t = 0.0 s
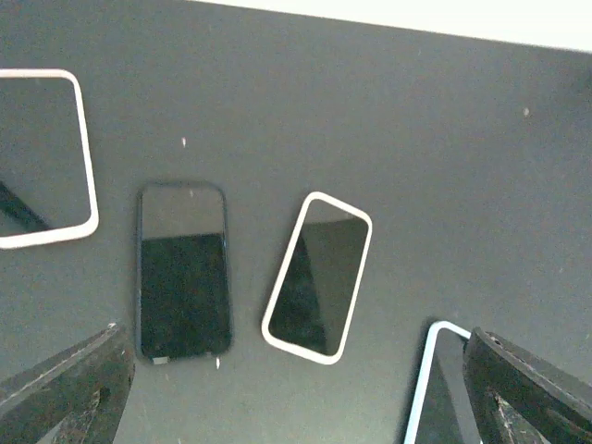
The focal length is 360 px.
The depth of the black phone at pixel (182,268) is 301 millimetres.
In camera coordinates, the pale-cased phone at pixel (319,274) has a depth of 341 millimetres.
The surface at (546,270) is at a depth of 458 millimetres.
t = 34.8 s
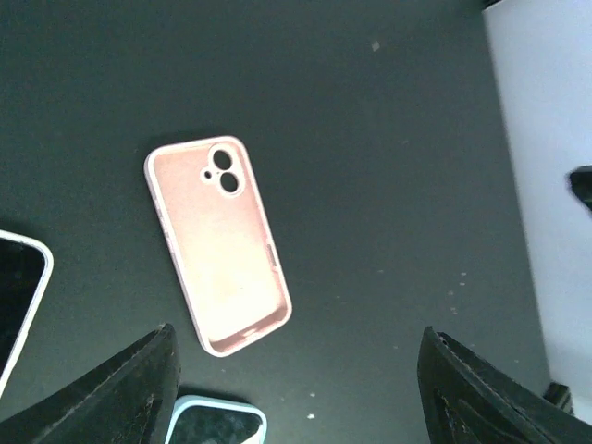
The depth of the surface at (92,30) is 228 millimetres.
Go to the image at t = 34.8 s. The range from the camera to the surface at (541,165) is 593 millimetres.
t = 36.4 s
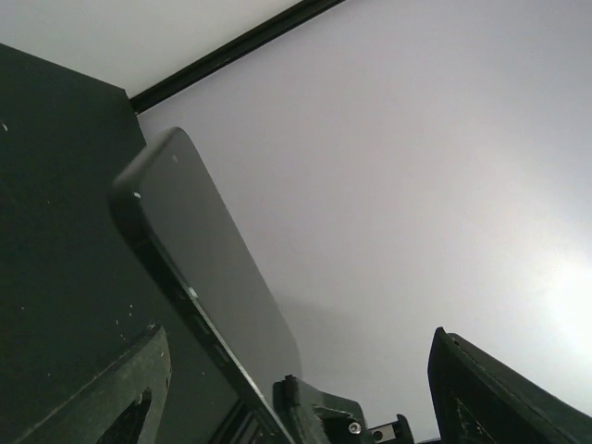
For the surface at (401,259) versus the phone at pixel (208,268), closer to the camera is the phone at pixel (208,268).
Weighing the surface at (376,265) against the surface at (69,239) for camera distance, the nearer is the surface at (69,239).
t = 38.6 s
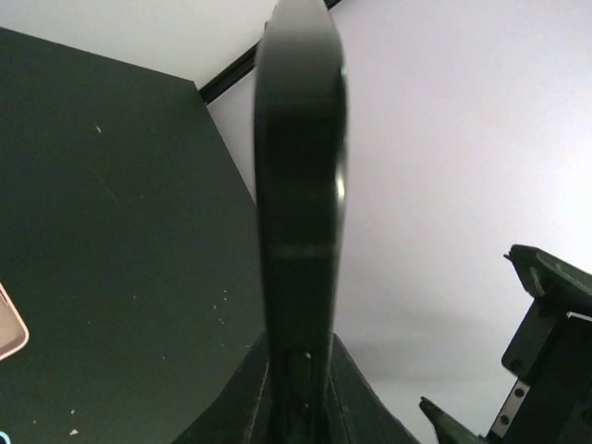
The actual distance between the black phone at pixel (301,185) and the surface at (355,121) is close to 732 millimetres.
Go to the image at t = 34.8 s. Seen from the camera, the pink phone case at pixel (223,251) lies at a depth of 268 millimetres.
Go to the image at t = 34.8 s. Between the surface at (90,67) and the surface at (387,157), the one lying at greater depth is the surface at (387,157).
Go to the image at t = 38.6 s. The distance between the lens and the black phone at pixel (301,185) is 41 millimetres.
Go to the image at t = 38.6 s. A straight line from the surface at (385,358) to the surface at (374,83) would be 581 millimetres long.
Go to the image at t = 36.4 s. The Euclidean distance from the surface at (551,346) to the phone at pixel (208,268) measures 811 millimetres.
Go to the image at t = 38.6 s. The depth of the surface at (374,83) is 709 millimetres.
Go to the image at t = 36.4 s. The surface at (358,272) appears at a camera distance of 764 millimetres.
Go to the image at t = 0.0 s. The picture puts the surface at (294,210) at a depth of 365 millimetres.
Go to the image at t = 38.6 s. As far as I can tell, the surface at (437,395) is 773 millimetres from the camera.
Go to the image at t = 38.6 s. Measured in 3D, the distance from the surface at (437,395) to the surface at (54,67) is 909 millimetres.
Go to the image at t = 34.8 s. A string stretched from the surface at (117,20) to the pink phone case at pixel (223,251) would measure 170 millimetres.
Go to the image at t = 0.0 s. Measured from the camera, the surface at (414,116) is 469 millimetres away.
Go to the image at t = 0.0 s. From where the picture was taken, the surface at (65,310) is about 272 millimetres away.
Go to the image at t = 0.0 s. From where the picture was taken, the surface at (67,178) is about 303 millimetres away.
